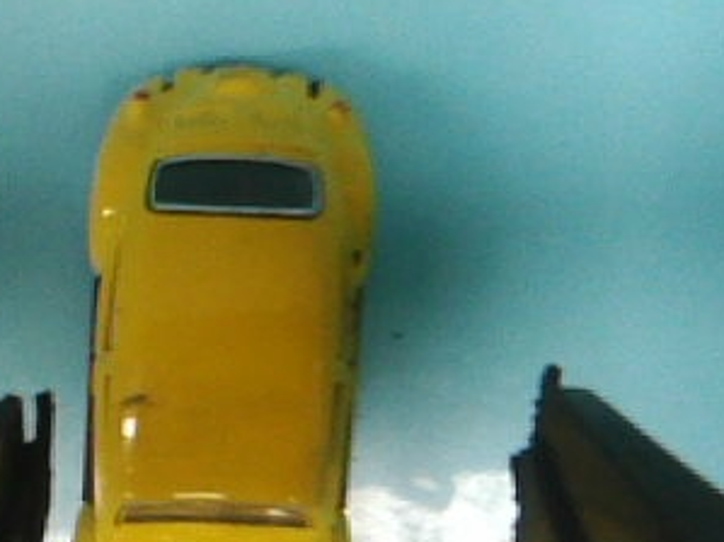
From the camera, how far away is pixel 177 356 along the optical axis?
0.566 feet

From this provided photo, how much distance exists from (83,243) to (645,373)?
4.06 inches

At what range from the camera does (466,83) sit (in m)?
0.21

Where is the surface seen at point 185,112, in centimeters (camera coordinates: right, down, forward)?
(-2.8, -2.5, 18.5)

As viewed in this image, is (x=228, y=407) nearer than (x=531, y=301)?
Yes

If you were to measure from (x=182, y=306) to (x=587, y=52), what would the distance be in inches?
3.54

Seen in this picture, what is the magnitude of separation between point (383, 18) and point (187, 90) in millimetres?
40

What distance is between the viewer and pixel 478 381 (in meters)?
0.22

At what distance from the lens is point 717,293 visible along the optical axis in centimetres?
22.1

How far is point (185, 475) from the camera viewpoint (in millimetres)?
173

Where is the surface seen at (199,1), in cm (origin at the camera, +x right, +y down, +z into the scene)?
(-2.9, -4.8, 20.6)

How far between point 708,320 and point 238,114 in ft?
0.31

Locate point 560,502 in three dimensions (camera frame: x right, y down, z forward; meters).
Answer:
(0.018, 0.021, 0.111)

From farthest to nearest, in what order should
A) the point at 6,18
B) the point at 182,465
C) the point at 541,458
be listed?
1. the point at 6,18
2. the point at 182,465
3. the point at 541,458

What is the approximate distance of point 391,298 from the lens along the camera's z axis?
0.21 m

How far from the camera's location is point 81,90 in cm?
20.4

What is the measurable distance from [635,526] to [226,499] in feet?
0.29

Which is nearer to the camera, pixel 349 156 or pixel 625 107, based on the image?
pixel 349 156

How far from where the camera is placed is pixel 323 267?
6.94 inches

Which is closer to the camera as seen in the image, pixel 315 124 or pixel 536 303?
pixel 315 124

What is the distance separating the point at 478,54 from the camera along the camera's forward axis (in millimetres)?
212

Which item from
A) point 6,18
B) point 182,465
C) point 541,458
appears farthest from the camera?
point 6,18
